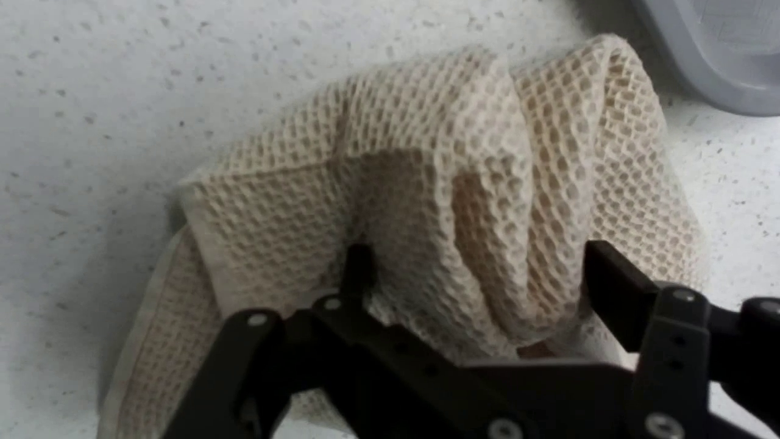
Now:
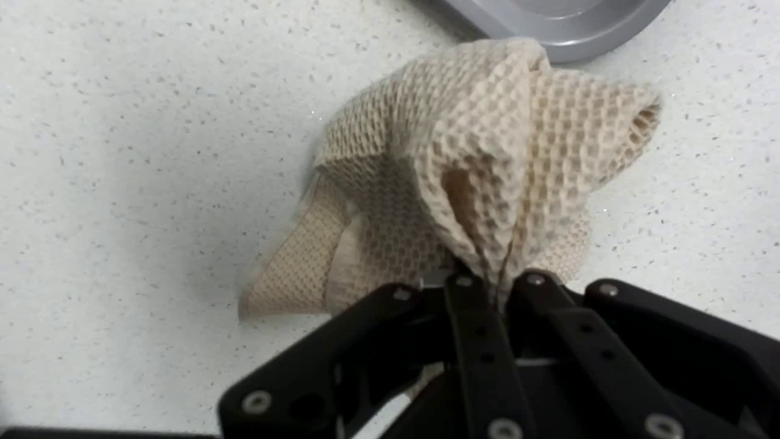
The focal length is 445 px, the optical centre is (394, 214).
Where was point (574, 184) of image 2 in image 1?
moved
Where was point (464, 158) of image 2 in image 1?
moved
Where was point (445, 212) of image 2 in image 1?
moved
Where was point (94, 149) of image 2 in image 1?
out of view
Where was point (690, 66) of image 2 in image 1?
out of view
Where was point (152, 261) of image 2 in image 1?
[66, 274]
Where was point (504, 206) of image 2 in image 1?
moved
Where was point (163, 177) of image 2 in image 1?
[111, 153]
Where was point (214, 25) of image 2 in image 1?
out of view
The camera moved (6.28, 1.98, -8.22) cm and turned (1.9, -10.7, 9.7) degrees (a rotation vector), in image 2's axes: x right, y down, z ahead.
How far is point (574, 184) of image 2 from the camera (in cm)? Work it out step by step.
Match in image 1: it moved, so can't triangulate
Estimated depth: about 12.9 cm
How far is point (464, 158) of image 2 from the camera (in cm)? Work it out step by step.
Match in image 1: it moved, so can't triangulate
Estimated depth: about 12.6 cm
